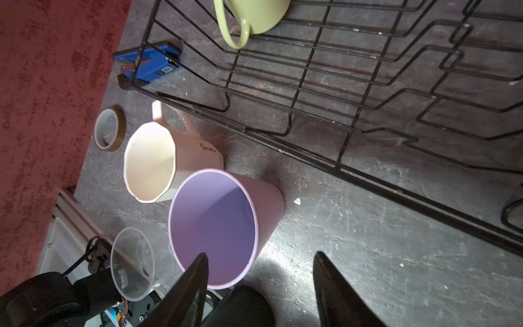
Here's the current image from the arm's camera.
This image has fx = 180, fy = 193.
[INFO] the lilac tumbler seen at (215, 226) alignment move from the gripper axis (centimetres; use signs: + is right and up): (-4.5, -6.6)
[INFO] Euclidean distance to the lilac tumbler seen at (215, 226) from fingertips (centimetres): 12.0
